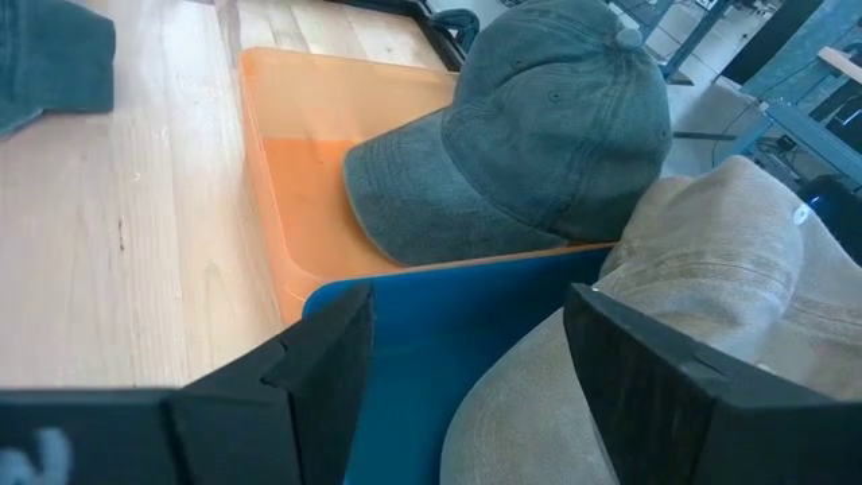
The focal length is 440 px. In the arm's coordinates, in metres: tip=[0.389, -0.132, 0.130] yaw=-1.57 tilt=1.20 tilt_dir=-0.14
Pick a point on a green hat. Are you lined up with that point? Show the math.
Green hat: pixel (540, 135)
Spot straight below the gripper: below the picture
Offset right in the picture ≈ 0.063 m
Offset up in the picture ≈ 0.157 m
Picture right, in the arm's axes = (cos(yaw), sin(yaw)) = (cos(-1.57), sin(-1.57)) = (0.001, -1.000)
Picture up, in the arm's axes = (-sin(yaw), cos(yaw)) = (1.000, 0.001)
Move = offset right * picture right + offset up * picture up = 0.063 * (0.001, -1.000) + 0.157 * (1.000, 0.001) = (0.157, -0.063) m
Goal = tip + move = (0.389, -0.132) + (0.157, -0.063) = (0.546, -0.195) m
Length of the move = sqrt(0.157^2 + (-0.063)^2) = 0.169 m
Lined up (within 0.02 m)? 0.169 >= 0.02, so no
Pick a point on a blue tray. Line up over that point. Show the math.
Blue tray: pixel (445, 324)
Spot straight below the gripper: below the picture
Offset right in the picture ≈ 0.042 m
Offset up in the picture ≈ 0.090 m
Picture right, in the arm's axes = (cos(yaw), sin(yaw)) = (cos(-1.57), sin(-1.57)) = (0.001, -1.000)
Picture up, in the arm's axes = (-sin(yaw), cos(yaw)) = (1.000, 0.001)
Move = offset right * picture right + offset up * picture up = 0.042 * (0.001, -1.000) + 0.090 * (1.000, 0.001) = (0.090, -0.042) m
Goal = tip + move = (0.389, -0.132) + (0.090, -0.042) = (0.479, -0.174) m
Length of the move = sqrt(0.090^2 + (-0.042)^2) = 0.099 m
Lined up already (within 0.02 m)? 0.099 >= 0.02, so no
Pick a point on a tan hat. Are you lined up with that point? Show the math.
Tan hat: pixel (701, 297)
Spot straight below the gripper: below the picture
Offset right in the picture ≈ 0.101 m
Offset up in the picture ≈ 0.039 m
Picture right, in the arm's axes = (cos(yaw), sin(yaw)) = (cos(-1.57), sin(-1.57)) = (0.001, -1.000)
Picture up, in the arm's axes = (-sin(yaw), cos(yaw)) = (1.000, 0.001)
Move = offset right * picture right + offset up * picture up = 0.101 * (0.001, -1.000) + 0.039 * (1.000, 0.001) = (0.039, -0.101) m
Goal = tip + move = (0.389, -0.132) + (0.039, -0.101) = (0.428, -0.233) m
Length of the move = sqrt(0.039^2 + (-0.101)^2) = 0.108 m
Lined up (within 0.02 m)? 0.108 >= 0.02, so no
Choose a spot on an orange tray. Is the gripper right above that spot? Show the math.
Orange tray: pixel (298, 202)
Spot straight below the gripper: below the picture
Offset right in the picture ≈ -0.062 m
Offset up in the picture ≈ 0.171 m
Picture right, in the arm's axes = (cos(yaw), sin(yaw)) = (cos(-1.57), sin(-1.57)) = (0.001, -1.000)
Picture up, in the arm's axes = (-sin(yaw), cos(yaw)) = (1.000, 0.001)
Move = offset right * picture right + offset up * picture up = -0.062 * (0.001, -1.000) + 0.171 * (1.000, 0.001) = (0.171, 0.062) m
Goal = tip + move = (0.389, -0.132) + (0.171, 0.062) = (0.560, -0.070) m
Length of the move = sqrt(0.171^2 + 0.062^2) = 0.182 m
Lined up (within 0.02 m)? 0.182 >= 0.02, so no
